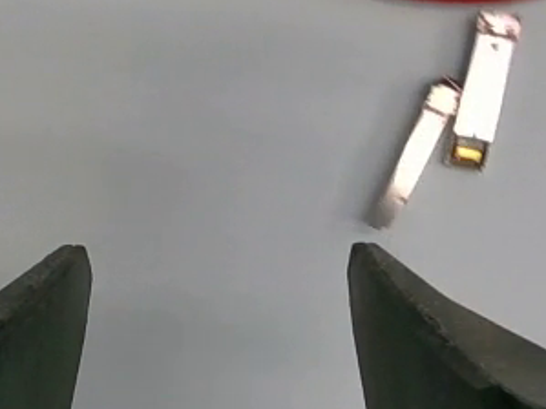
Question: Quick one: depth of the point at (59, 263) (cm)? Roughly is fine.
Answer: 13 centimeters.

Question: how far is it the point at (150, 11) to the point at (428, 53)
(Unit: cm) Roughly is fine.
Answer: 11 centimeters.

Question: Checking: how far is the point at (428, 53) from my camera right now (cm)? Roughly is fine.
Answer: 27 centimeters.

